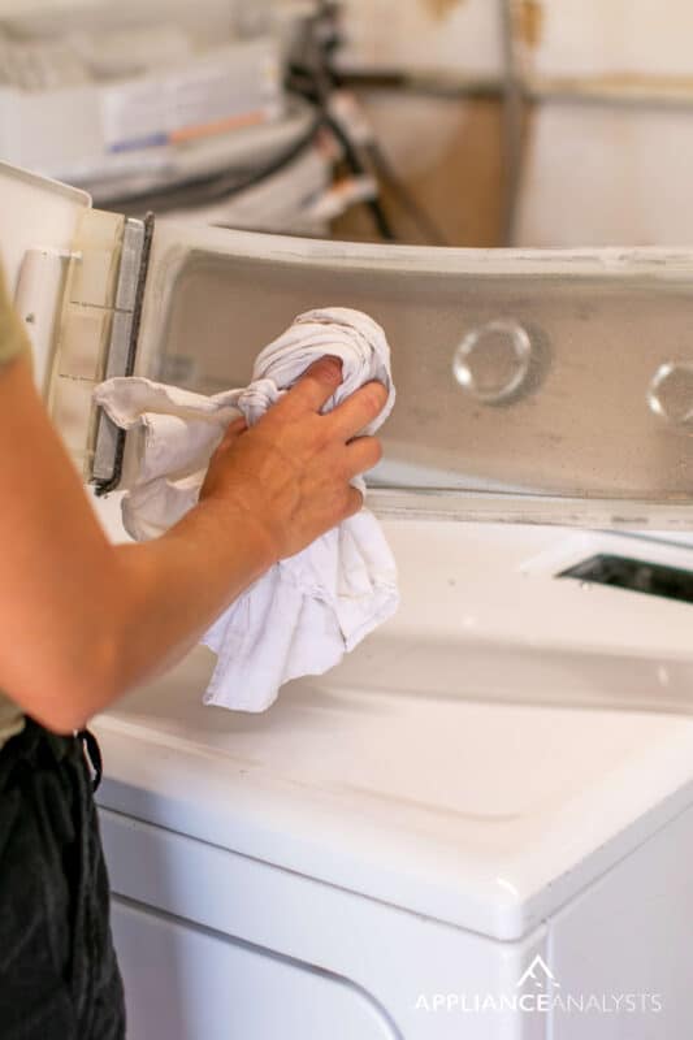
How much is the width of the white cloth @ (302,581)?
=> 9.8 inches
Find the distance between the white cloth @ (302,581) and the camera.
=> 66.9 inches
